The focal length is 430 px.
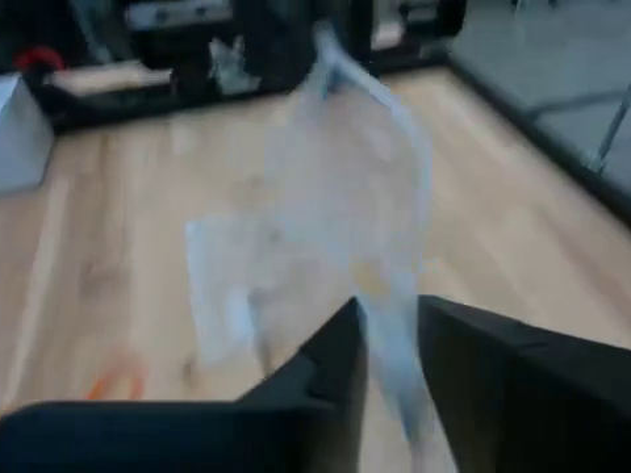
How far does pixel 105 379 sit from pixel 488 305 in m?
0.296

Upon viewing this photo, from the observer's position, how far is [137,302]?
0.368m

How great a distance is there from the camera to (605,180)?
40.5 cm

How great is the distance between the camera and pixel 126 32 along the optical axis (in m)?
0.217

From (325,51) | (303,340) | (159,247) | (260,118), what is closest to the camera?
(325,51)

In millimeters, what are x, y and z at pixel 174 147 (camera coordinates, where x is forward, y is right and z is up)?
(528, -169, 107)

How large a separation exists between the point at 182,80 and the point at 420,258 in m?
0.399

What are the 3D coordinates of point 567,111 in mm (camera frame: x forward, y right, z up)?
(1854, 1151, 575)

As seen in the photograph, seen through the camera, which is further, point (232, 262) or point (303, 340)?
point (232, 262)

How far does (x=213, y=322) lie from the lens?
34.7 centimetres

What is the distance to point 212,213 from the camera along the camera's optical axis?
0.440 meters

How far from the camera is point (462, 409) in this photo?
3.02 inches

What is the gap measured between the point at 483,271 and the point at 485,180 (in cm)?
13.1

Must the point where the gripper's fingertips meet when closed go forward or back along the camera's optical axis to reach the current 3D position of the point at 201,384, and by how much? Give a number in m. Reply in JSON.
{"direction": "forward", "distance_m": 0.203}

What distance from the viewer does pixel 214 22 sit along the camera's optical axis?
0.723ft

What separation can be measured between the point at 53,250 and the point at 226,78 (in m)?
0.306

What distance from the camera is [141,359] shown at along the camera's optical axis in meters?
0.329

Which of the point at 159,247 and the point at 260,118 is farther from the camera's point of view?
the point at 260,118

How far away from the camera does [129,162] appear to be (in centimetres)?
51.4

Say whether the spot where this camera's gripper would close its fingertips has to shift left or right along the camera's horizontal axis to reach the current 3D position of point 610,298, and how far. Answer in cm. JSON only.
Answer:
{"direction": "right", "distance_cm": 22.3}

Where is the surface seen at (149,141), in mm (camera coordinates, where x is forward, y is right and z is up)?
(543, -203, 117)

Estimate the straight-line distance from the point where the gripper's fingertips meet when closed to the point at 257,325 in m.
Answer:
0.248

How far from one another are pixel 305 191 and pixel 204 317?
0.172m

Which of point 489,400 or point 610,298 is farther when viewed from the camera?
point 610,298

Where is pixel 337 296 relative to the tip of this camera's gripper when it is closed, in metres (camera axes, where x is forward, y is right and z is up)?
(0.247, -0.001, -0.030)

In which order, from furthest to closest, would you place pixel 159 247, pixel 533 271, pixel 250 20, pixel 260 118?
pixel 260 118 → pixel 159 247 → pixel 533 271 → pixel 250 20

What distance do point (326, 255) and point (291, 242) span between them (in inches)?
1.50
